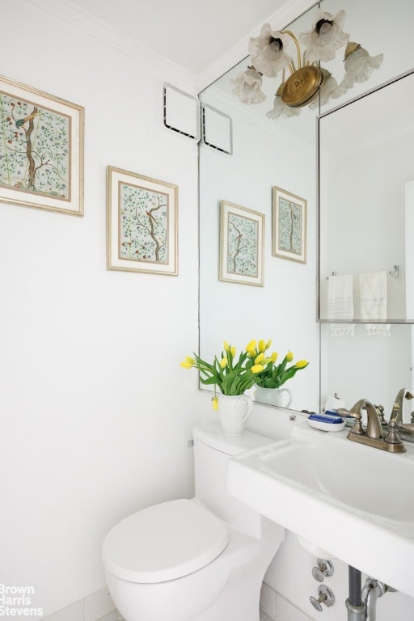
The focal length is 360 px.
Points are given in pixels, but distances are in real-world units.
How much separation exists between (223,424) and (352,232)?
0.91m

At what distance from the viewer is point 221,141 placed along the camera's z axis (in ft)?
5.95

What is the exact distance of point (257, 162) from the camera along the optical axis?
1.67m

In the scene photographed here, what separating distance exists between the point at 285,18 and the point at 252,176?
0.62 meters

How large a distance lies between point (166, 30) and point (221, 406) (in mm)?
1644

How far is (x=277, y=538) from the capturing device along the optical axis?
1.33 m

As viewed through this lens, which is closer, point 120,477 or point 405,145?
point 405,145

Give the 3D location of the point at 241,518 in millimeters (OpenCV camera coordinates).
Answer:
(127, 769, 1313)

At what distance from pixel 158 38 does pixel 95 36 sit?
28 centimetres

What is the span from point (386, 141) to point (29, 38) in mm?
1356

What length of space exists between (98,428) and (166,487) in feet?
1.58

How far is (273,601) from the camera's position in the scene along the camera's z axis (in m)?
1.45

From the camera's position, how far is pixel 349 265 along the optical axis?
4.28 ft

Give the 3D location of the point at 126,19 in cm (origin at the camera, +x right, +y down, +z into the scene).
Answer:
(-34, -122, 150)

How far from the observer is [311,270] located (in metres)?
1.42

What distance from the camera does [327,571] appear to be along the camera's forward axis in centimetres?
125

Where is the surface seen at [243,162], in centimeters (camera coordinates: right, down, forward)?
(18, -72, 172)

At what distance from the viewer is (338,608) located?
4.08 feet

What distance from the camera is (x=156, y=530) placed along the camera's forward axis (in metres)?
1.25

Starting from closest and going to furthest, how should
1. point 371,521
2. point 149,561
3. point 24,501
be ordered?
1. point 371,521
2. point 149,561
3. point 24,501

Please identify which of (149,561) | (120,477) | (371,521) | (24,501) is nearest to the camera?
(371,521)

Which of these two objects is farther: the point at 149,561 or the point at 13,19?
the point at 13,19
